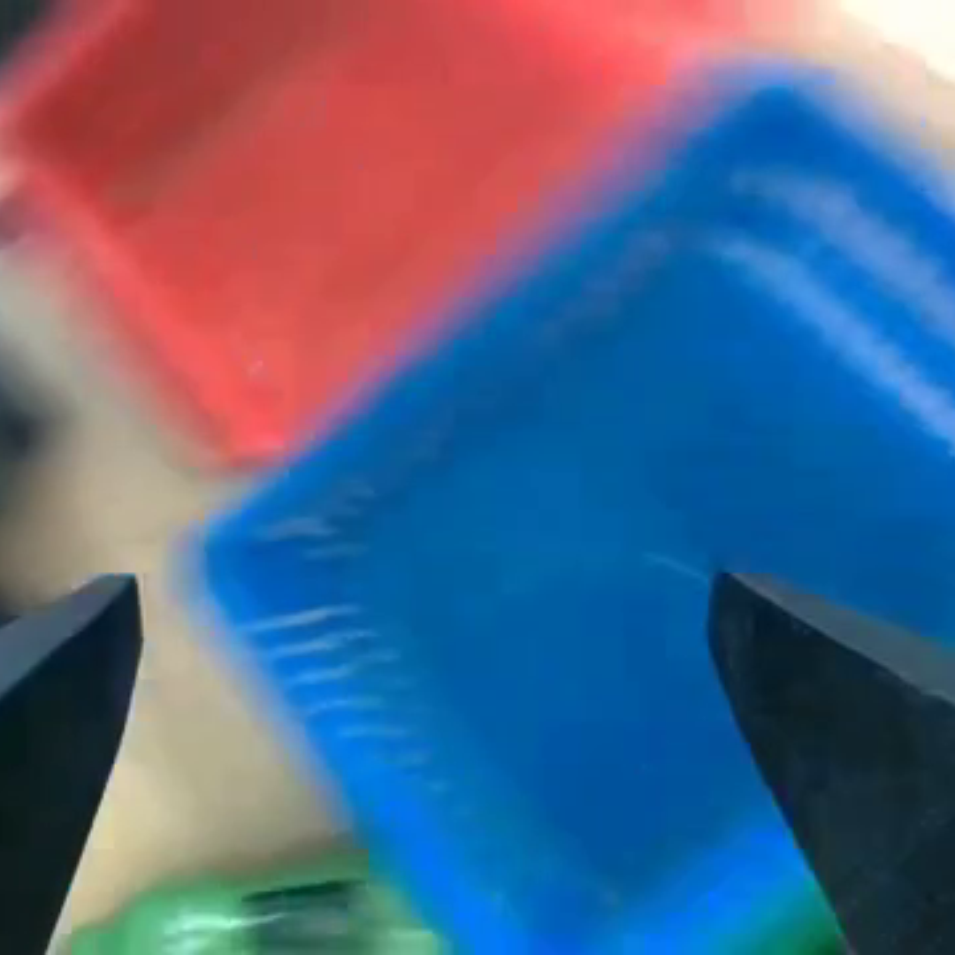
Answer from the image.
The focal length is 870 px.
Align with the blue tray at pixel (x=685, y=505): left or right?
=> Right.
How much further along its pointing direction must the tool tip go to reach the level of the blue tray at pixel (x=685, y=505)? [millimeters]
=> 95 millimeters.
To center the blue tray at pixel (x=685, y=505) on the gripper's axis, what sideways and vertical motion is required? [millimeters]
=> 65 millimeters to the right and 23 millimeters down.
